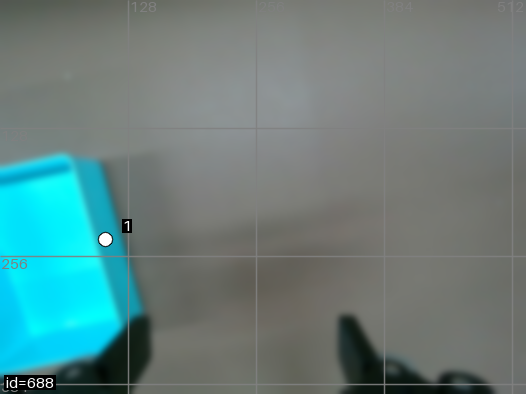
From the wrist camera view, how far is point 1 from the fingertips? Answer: 43.5 centimeters
